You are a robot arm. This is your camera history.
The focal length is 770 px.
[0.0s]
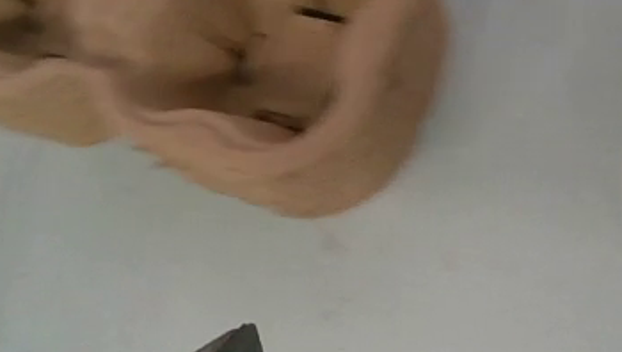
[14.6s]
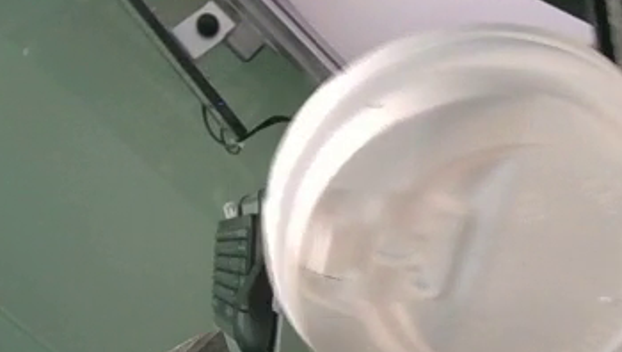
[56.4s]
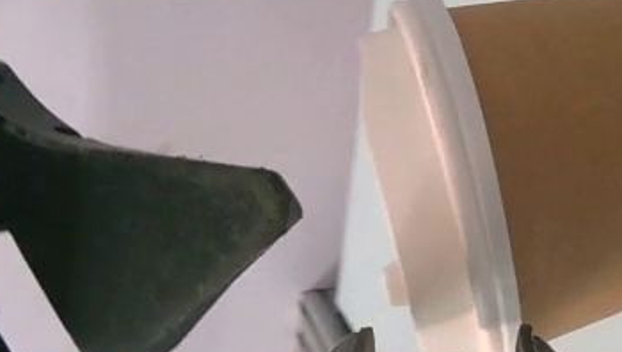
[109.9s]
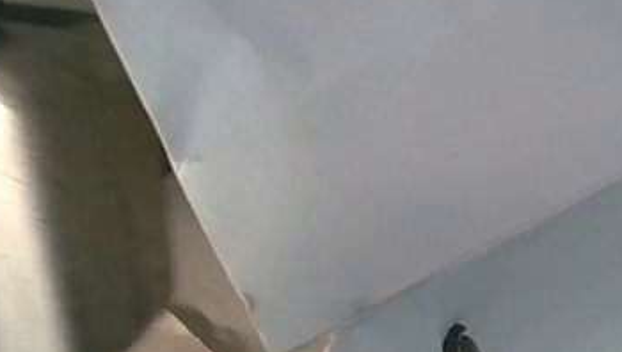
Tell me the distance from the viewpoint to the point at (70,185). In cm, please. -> I'd estimate 8.6 cm.
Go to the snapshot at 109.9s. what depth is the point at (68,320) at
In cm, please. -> Its depth is about 8.6 cm.
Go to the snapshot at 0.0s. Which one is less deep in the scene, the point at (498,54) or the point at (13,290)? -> That would be the point at (498,54).
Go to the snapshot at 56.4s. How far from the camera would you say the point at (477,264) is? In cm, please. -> Around 13.8 cm.
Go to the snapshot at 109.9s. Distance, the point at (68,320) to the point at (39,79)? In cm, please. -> About 2.5 cm, straight-line.
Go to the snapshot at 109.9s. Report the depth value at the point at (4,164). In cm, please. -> Estimated at 7.8 cm.
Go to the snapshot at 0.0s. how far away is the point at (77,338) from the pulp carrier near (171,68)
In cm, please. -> Somewhere around 13.3 cm.
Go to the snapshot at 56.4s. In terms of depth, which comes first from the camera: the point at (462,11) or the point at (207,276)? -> The point at (462,11) is the nearer one.
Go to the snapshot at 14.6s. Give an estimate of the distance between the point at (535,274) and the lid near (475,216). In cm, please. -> Around 1.8 cm.
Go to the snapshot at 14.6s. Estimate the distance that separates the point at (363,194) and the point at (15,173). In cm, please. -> approx 129.3 cm
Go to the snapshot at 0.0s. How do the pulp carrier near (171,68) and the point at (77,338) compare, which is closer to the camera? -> I'd say the pulp carrier near (171,68).
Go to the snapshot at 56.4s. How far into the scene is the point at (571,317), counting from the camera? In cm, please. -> I'd estimate 15.0 cm.
